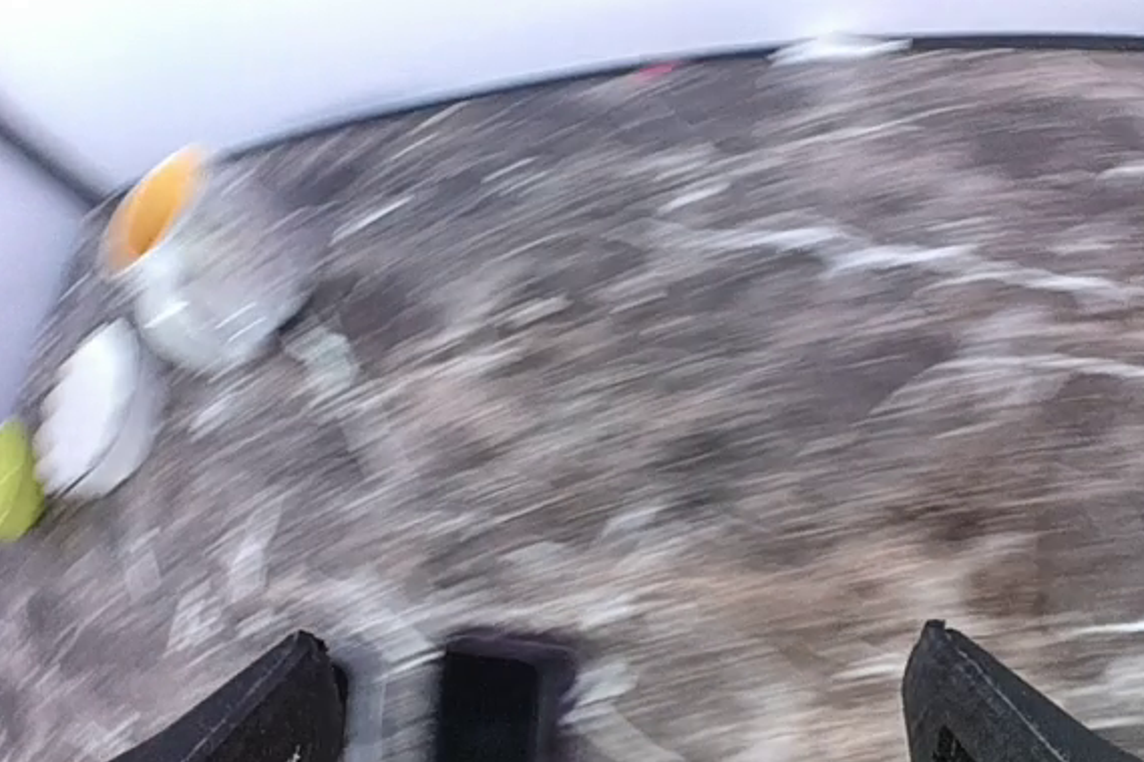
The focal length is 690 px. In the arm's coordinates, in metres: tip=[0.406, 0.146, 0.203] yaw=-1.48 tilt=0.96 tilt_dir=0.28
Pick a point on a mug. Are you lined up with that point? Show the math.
Mug: pixel (212, 260)
Going straight down, the gripper lands at: (748, 668)
Gap right in the picture ≈ -0.311 m
Gap up in the picture ≈ 0.224 m
Picture right, in the arm's axes = (cos(yaw), sin(yaw)) = (cos(-1.48), sin(-1.48)) = (0.091, -0.996)
Picture up, in the arm's axes = (-sin(yaw), cos(yaw)) = (0.996, 0.091)
Move = gap right × picture right + gap up × picture up = -0.311 × (0.091, -0.996) + 0.224 × (0.996, 0.091) = (0.195, 0.330) m
New position = tip + move = (0.406, 0.146) + (0.195, 0.330) = (0.601, 0.476) m
Distance to move = √(0.195² + 0.330²) = 0.383 m
Lined up (within 0.02 m)? 0.383 ≥ 0.02, so no
